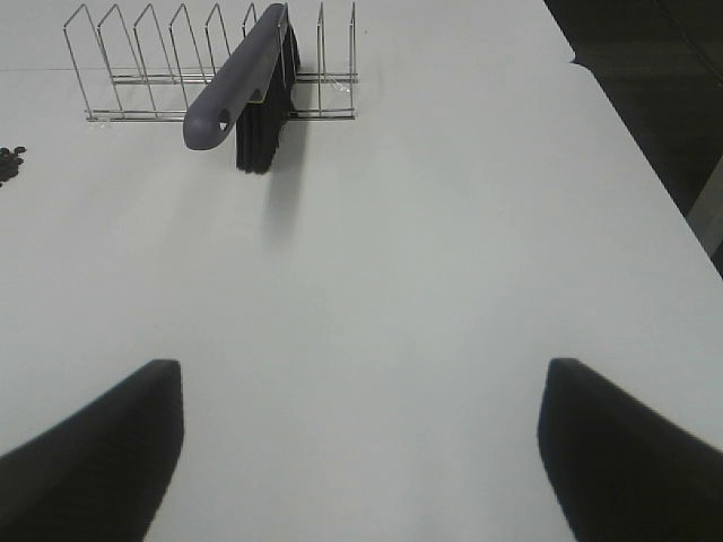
Please tell me the depth of the spot at pixel (473, 188) as seen from the camera. Use inches. Leave out the unit.
21.8
Of the two, the spot at pixel (355, 169) and the spot at pixel (281, 287), which one is farther back?
spot at pixel (355, 169)
the depth at the spot at pixel (162, 444) (inches)? Leave out the unit.
4.2
depth check: the spot at pixel (704, 125) beyond the spot at pixel (1, 164)? Return a boolean.
True
